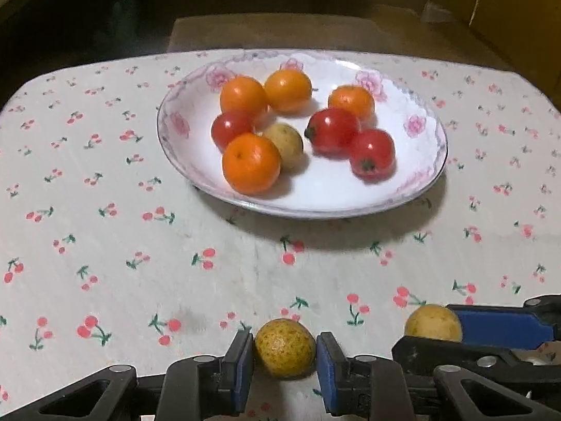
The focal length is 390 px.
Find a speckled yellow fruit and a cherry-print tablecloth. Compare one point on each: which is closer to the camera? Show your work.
Speckled yellow fruit: at (285, 355), depth ≈ 14.4 cm
Cherry-print tablecloth: at (82, 226), depth ≈ 20.3 cm
Comparison: 14.4 < 20.3
Closer: speckled yellow fruit
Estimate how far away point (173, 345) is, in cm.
16.8
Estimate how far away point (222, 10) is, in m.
0.899
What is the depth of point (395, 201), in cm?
18.4
